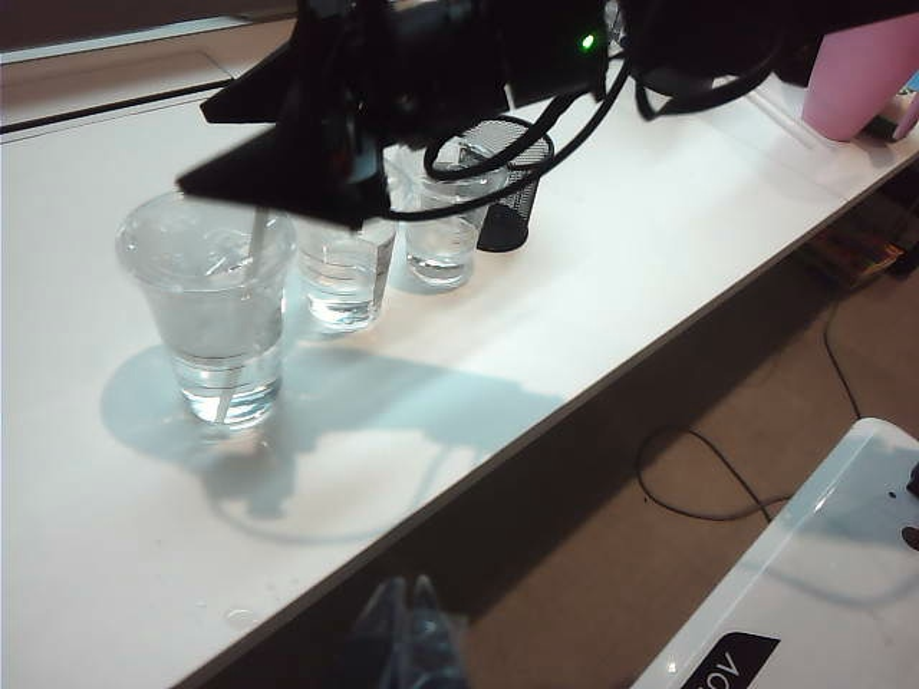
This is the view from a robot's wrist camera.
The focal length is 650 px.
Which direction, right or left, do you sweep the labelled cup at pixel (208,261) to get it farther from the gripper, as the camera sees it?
left
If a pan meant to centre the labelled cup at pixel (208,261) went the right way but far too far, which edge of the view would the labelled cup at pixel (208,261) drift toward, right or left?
right
